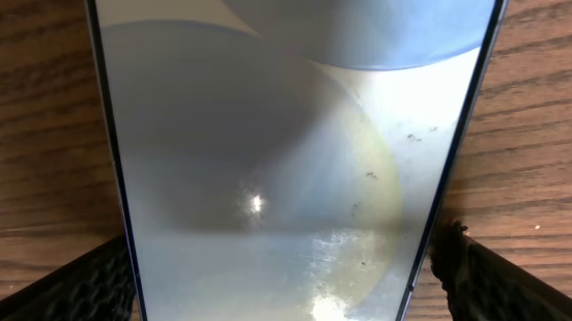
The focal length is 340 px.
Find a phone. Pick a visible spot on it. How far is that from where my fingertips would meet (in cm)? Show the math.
Where the fingertips would meet: pixel (276, 254), depth ≈ 9.5 cm
Phone: pixel (291, 58), depth ≈ 6.9 cm
Forward = object depth − fingertip depth = 6.9 − 9.5 = -2.6 cm
Right of the fingertips ≈ 0.3 cm
Down from the fingertips ≈ -4.9 cm
Distance = √(forward² + right² + down²) = √((-2.6)² + 0.3² + (-4.9)²) = 5.6 cm
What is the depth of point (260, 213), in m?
0.085
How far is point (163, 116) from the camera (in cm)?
7.4
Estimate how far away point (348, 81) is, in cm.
7.1
